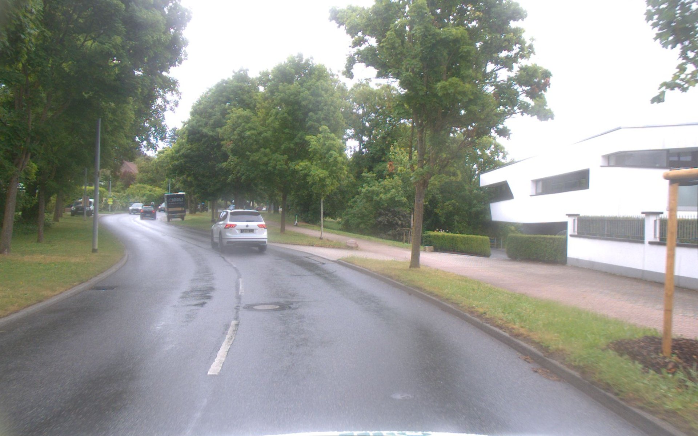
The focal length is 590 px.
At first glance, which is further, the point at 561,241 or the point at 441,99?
the point at 561,241

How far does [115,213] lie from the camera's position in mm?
78875

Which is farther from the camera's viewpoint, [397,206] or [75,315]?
[397,206]

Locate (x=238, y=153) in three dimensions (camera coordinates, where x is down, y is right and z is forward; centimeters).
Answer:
(-358, -714, 3612)

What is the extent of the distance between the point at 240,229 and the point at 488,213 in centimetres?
4474

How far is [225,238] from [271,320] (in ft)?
45.7

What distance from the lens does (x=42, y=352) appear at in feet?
21.9

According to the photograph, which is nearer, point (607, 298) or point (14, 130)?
point (607, 298)

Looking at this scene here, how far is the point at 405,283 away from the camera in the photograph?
40.6ft

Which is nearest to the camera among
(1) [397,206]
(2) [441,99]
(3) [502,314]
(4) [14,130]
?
(3) [502,314]

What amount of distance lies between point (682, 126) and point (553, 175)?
411 inches

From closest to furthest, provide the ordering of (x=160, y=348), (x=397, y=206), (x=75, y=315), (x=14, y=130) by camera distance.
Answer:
(x=160, y=348) → (x=75, y=315) → (x=14, y=130) → (x=397, y=206)

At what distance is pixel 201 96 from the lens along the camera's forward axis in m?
47.2

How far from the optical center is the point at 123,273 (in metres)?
15.5

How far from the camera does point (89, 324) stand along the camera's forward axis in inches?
332

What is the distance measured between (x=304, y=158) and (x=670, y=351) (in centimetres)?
3099

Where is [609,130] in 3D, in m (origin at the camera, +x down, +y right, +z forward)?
(-4.09, 13.03, 30.07)

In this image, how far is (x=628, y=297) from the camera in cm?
1182

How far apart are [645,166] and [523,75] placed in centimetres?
1794

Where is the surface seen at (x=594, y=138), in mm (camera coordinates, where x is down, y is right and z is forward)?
(-3945, 13005, 31834)

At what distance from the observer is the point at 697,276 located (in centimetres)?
1339

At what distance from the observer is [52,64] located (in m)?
16.9

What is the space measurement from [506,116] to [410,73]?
4.49 metres
